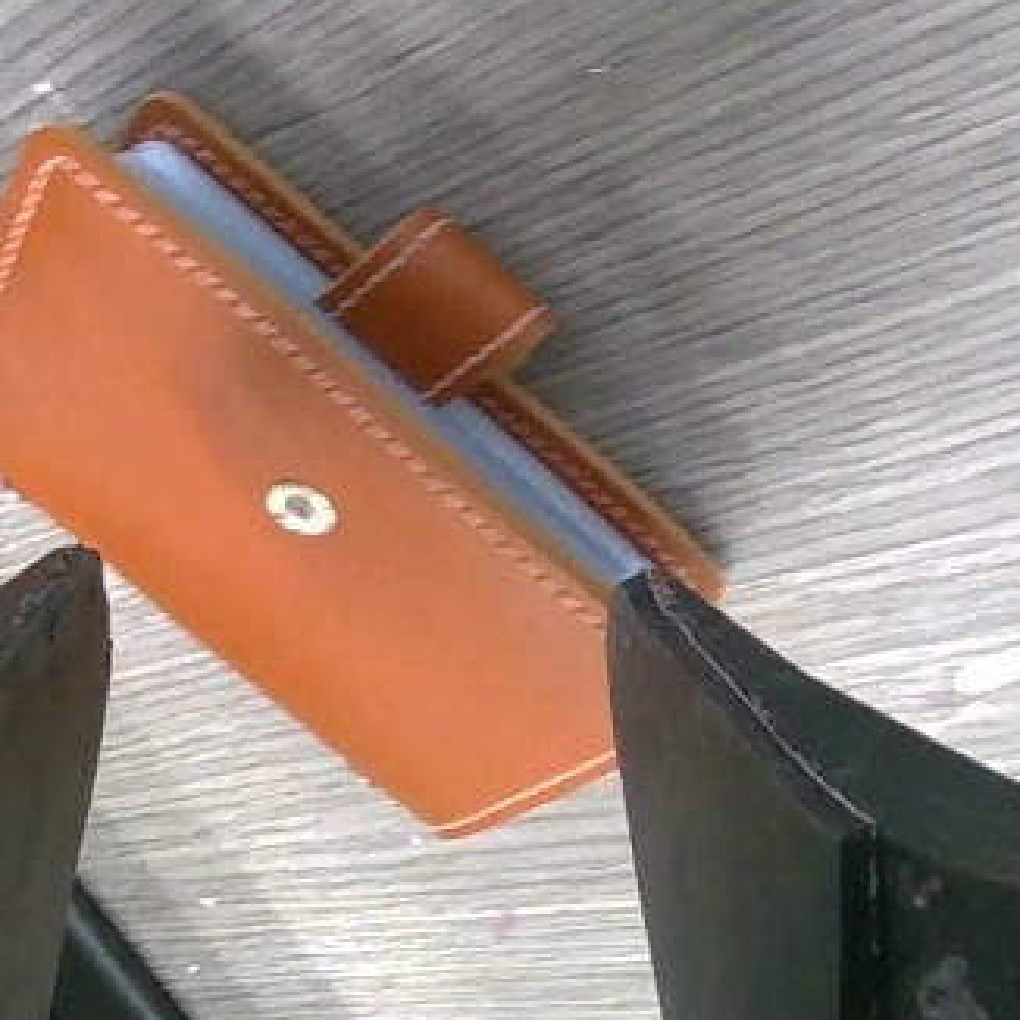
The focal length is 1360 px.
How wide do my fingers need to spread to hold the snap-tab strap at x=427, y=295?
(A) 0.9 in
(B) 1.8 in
(A) 0.9 in

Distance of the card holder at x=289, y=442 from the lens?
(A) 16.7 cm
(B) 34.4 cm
(A) 16.7 cm

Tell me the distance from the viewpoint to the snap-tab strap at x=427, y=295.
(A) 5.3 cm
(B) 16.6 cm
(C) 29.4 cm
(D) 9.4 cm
(B) 16.6 cm

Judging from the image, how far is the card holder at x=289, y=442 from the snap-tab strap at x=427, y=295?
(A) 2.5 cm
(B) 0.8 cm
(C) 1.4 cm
(A) 2.5 cm

